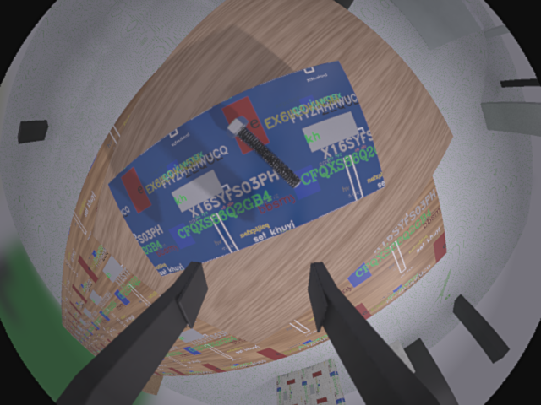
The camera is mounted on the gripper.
Input: In this picture, how far from the camera is the box at pixel (233, 187), in inches? Format: JSON
Output: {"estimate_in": 4.5}
Input: From the camera's point of view, which is nearer: the point at (230, 42) or the bolt at pixel (257, 145)? Format: JSON
Output: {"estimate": "bolt at pixel (257, 145)"}
Input: nearer the camera? the point at (457, 227) or the point at (311, 223)
Format: JSON
Output: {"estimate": "point at (311, 223)"}
Input: between the point at (172, 27) and the point at (295, 257) which is further from camera
Format: JSON
Output: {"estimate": "point at (172, 27)"}
Input: how far away is the point at (250, 134) from the camera in this shot
(Unit: inches) Format: JSON
Output: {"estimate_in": 3.9}
